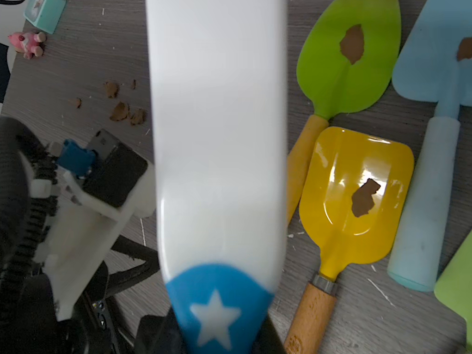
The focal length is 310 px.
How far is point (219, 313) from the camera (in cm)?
7.7
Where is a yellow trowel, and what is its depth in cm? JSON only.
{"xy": [356, 192], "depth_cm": 22.8}
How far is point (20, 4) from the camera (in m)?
0.613
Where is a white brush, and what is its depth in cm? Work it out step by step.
Pixel: (216, 53)
Opposite edges: (153, 152), (287, 149)
Size in pixels = √((287 − 153)² + (152 − 149)²) = 134 px
Physical size ≈ 3.2 cm
Distance from the camera = focal length × physical size ÷ size in pixels = 310 × 3.2 ÷ 134 = 7.4 cm
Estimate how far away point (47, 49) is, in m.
0.524
